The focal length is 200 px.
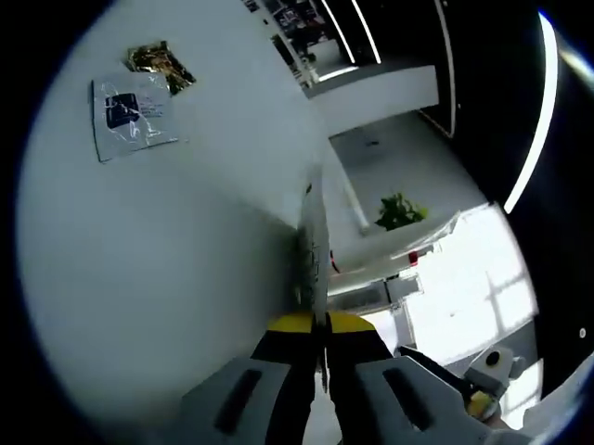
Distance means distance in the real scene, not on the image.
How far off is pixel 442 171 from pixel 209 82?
2977 mm

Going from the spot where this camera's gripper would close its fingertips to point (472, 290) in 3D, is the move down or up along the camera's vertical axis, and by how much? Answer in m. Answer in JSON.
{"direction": "down", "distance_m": 0.661}

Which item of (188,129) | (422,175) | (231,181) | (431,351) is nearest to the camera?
(188,129)

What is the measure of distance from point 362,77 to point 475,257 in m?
2.680

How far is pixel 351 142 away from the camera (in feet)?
10.308

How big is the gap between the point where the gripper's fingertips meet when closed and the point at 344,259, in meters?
0.096

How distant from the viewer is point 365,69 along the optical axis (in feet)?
6.747

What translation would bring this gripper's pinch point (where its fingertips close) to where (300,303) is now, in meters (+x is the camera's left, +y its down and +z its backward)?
(0.013, 0.023, -0.056)

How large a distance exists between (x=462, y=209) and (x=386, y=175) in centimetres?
120.0

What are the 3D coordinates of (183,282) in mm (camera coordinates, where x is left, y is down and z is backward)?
(68, 27, -80)

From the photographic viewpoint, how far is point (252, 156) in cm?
19.0

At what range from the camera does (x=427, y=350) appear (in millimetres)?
1601

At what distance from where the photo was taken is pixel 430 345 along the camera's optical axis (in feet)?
5.298

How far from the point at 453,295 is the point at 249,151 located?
2378 millimetres

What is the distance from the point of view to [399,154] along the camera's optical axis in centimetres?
269.9

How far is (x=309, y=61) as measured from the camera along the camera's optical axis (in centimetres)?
359.5

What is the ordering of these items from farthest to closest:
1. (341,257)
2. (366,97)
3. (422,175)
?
(422,175)
(366,97)
(341,257)

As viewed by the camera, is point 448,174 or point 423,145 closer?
point 448,174

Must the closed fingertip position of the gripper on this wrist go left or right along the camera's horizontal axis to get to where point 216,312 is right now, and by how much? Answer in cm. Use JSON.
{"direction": "left", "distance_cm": 5.4}

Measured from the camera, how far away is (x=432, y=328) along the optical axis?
1690 mm

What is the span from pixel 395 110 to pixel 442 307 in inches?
105.02

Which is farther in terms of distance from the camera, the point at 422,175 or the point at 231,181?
the point at 422,175

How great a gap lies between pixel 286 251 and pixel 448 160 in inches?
122.87

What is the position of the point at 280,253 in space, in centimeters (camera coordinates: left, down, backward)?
(3.4, 2.4, -18.4)

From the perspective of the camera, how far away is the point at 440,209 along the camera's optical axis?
2.156 metres

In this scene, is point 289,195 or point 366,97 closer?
point 289,195

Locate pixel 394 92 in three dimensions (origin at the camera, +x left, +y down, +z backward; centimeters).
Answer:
(-107.3, -187.0, -206.5)
